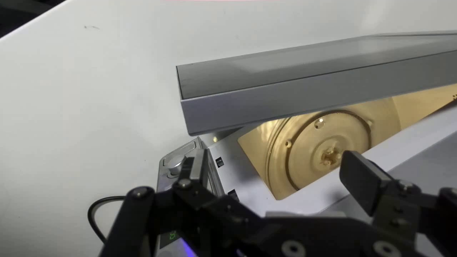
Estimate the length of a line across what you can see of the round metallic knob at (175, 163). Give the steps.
Real span ≈ 3.1 cm
Opposite edges: (171, 174), (179, 155)
Apparent span = √((179 - 171)² + (174 - 155)²) = 21 px
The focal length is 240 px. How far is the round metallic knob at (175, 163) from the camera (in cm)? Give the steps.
Distance from the camera = focal length × real span / apparent span = 240 × 3.1 / 21 = 35.4 cm
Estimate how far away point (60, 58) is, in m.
0.358
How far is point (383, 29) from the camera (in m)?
0.449
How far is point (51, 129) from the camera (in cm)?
38.7
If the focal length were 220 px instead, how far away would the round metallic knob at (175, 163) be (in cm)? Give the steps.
Distance from the camera = focal length × real span / apparent span = 220 × 3.1 / 21 = 32.5 cm
